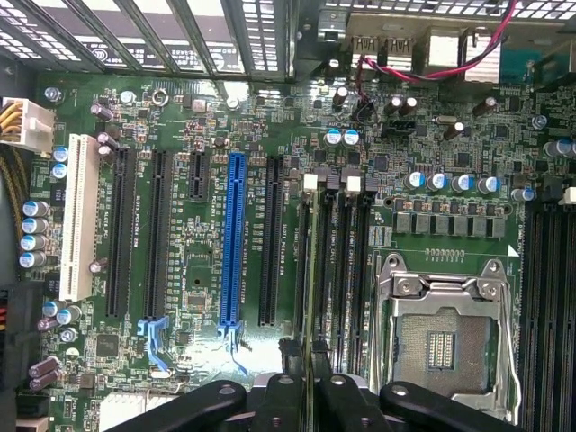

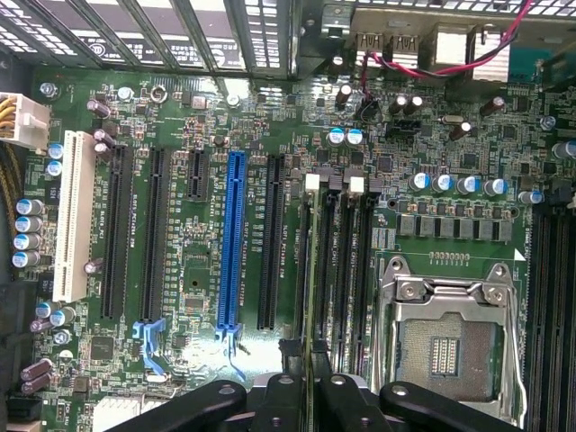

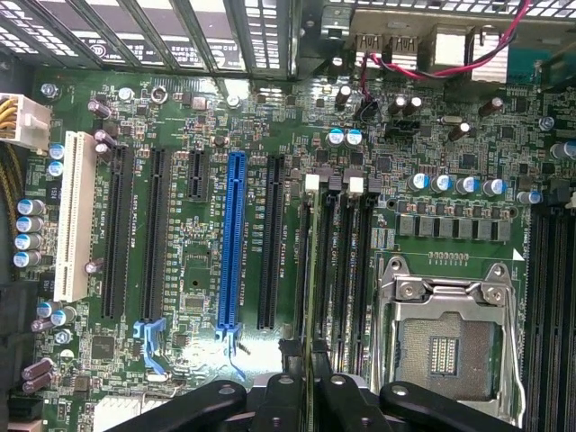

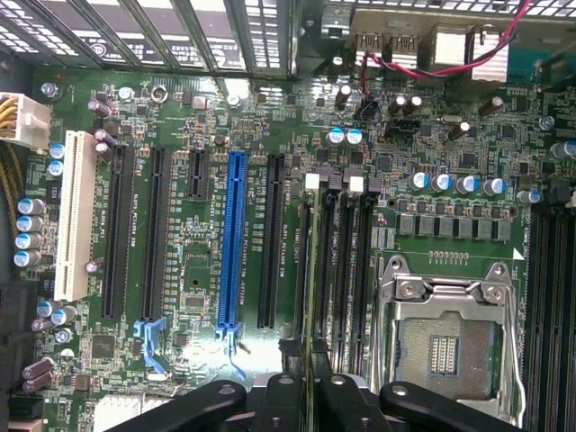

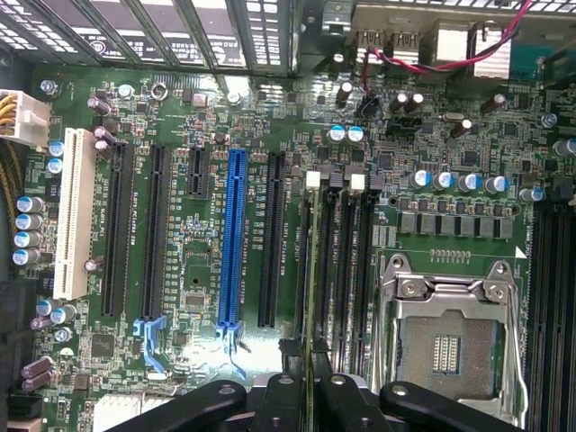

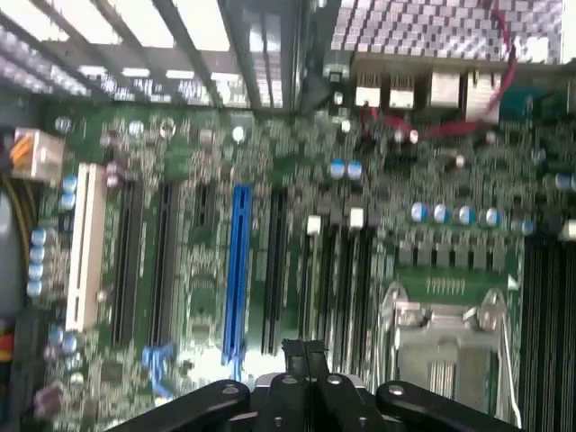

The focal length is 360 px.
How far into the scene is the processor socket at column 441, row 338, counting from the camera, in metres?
approx. 0.192 m
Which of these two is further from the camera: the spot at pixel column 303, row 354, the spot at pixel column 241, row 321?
the spot at pixel column 241, row 321
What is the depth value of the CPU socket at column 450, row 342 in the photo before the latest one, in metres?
approx. 0.185 m
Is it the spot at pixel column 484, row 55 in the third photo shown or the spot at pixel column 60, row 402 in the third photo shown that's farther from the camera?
the spot at pixel column 60, row 402 in the third photo shown
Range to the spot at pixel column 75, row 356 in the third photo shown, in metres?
approx. 0.188 m
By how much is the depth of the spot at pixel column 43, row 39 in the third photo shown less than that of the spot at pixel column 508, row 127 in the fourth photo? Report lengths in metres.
0.027 m
